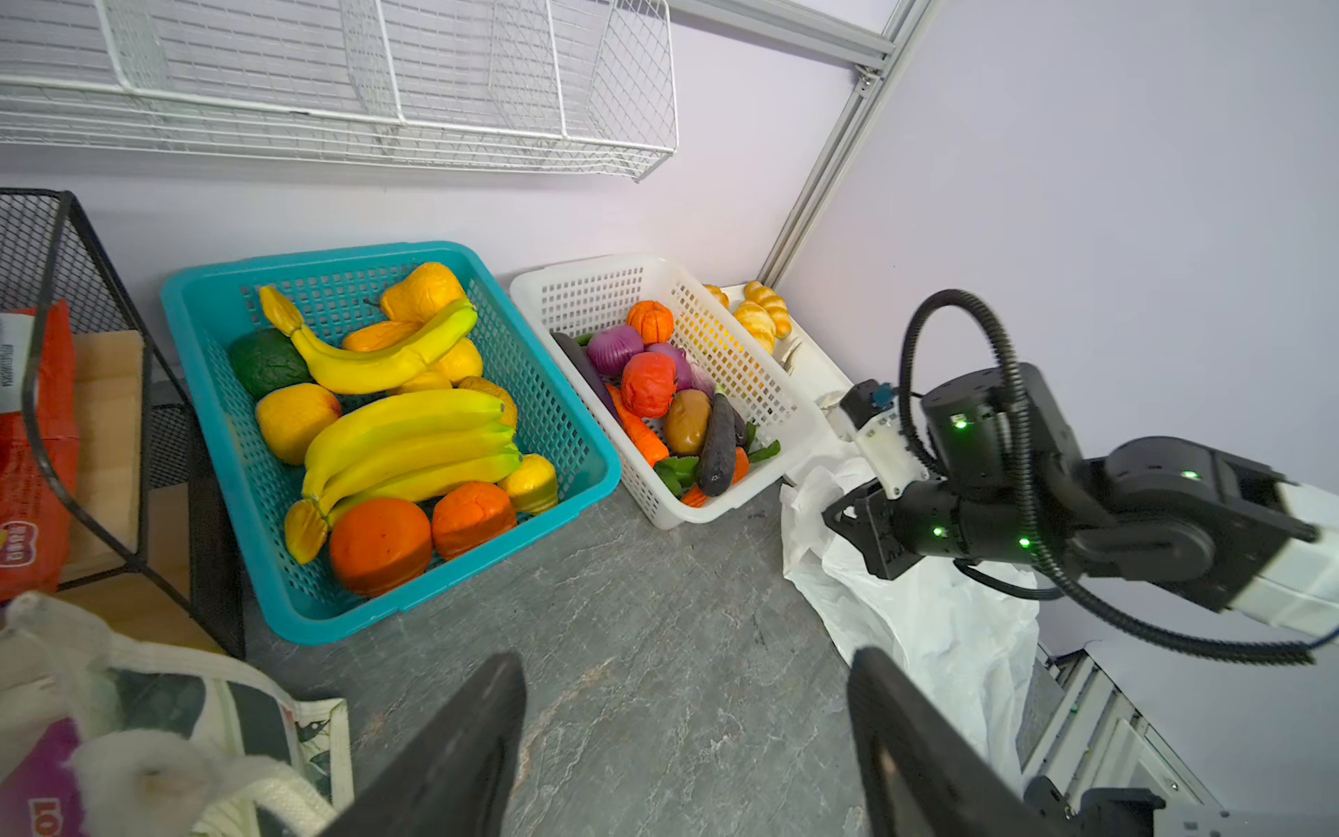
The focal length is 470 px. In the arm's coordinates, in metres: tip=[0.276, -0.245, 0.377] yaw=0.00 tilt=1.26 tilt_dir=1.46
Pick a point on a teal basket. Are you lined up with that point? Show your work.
Teal basket: pixel (435, 579)
Where the gripper would land, going straight down: below the picture
Gap right in the picture ≈ -0.086 m
Gap up in the picture ≈ 0.126 m
Picture right, in the arm's axes = (cos(yaw), sin(yaw)) = (cos(0.00), sin(0.00)) = (1.000, 0.000)
Picture up, in the arm's axes = (-sin(yaw), cos(yaw)) = (0.000, 1.000)
Move = gap right × picture right + gap up × picture up = -0.086 × (1.000, 0.000) + 0.126 × (0.000, 1.000) = (-0.086, 0.126) m
Goal = tip + move = (0.276, -0.245) + (-0.086, 0.126) = (0.190, -0.119) m
Length of the move = √((-0.086)² + 0.126²) = 0.153 m
Lined up (within 0.02 m)? 0.153 ≥ 0.02, so no
